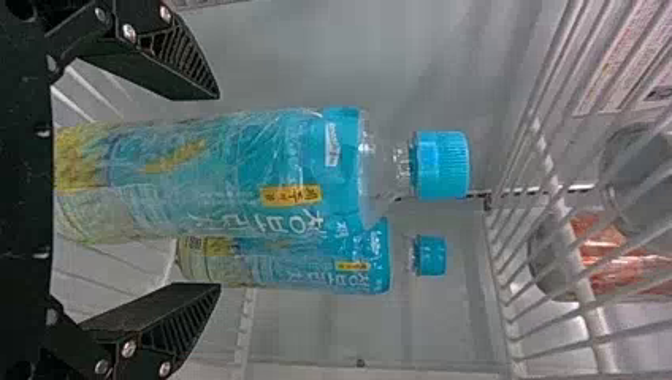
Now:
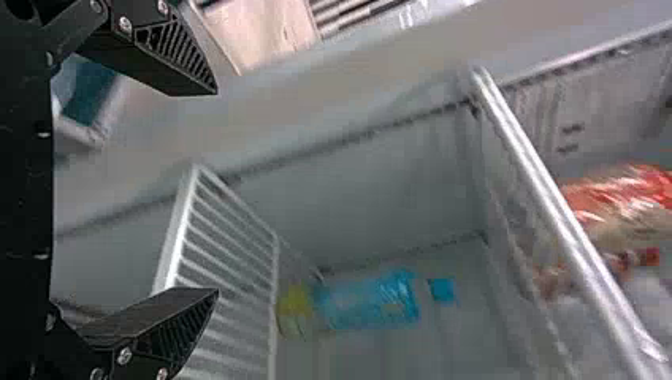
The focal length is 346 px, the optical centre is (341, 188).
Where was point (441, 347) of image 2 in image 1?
[401, 325]
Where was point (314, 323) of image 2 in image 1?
[233, 270]
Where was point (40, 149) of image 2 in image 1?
on the gripper
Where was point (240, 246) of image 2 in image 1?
hidden
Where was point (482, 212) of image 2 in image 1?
[498, 165]
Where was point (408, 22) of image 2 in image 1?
out of view
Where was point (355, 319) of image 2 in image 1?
[296, 274]
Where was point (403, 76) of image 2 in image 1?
out of view
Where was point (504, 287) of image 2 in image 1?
[502, 266]
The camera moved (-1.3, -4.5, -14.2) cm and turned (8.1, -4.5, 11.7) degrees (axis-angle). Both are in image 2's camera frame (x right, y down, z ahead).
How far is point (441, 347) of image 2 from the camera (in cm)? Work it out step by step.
In image 1: (401, 325)
Lens distortion: small
With the camera's turn undone = (401, 325) rotated by (-8.1, 4.5, -11.7) degrees = (469, 369)
Disparity in x = 469 − 441 = 28 px
Pixels from centre = 469 − 341 = 128 px
Depth = (focal length × move right − pixels from centre × move ahead) / disparity = (346 × (-1.3) − 128 × (-14.2)) / 28 = (-449.8 − (-1817.6)) / 28 = 1367.8 / 28 = 48.9 cm
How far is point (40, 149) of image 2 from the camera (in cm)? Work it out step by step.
In image 1: it moves with the camera, so can't triangulate
Depth by eye ≈ 8.2 cm
